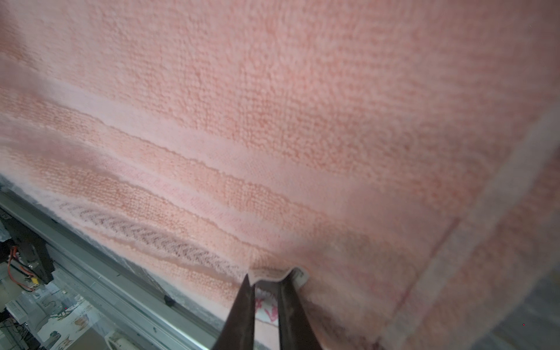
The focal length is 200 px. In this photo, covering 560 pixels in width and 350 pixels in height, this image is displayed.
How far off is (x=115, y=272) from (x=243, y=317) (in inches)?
8.16

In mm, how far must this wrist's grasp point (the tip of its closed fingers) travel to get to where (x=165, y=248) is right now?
67

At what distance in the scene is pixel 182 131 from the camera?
7.5 centimetres

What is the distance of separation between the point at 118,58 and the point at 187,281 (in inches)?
4.42

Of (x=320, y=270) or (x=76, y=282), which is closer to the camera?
(x=320, y=270)

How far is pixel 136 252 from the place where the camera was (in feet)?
0.401

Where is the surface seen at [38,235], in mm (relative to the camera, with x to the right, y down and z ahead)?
(-282, 74, 241)

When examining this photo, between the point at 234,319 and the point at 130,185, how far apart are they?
0.277 ft

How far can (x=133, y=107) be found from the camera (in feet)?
0.261

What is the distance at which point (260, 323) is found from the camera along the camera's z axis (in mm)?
102

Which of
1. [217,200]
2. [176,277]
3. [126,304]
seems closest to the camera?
[217,200]

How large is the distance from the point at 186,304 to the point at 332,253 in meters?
0.134

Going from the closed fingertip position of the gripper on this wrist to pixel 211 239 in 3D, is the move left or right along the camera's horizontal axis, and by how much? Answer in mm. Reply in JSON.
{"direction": "left", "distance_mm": 29}

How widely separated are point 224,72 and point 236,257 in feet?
0.275

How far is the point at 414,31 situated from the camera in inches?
1.77

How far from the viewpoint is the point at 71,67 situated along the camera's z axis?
85 millimetres

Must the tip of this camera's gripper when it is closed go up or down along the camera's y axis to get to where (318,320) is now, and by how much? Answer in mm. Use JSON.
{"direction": "down", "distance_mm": 20}

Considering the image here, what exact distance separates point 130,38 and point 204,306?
13.9 cm

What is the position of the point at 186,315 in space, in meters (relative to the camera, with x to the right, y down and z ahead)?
(-0.075, 0.124, 0.181)

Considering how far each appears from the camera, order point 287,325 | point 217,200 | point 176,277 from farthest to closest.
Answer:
point 176,277 > point 217,200 > point 287,325

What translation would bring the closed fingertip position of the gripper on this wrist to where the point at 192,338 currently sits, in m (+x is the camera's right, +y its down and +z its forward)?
(-0.063, 0.082, 0.072)

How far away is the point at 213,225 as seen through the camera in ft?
0.325

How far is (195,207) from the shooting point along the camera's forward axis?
0.096 m

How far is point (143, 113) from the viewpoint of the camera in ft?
0.258

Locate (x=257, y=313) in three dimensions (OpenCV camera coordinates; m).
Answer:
(-0.005, 0.068, 0.100)

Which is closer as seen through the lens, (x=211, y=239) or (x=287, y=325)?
(x=287, y=325)

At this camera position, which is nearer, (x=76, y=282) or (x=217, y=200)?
(x=217, y=200)
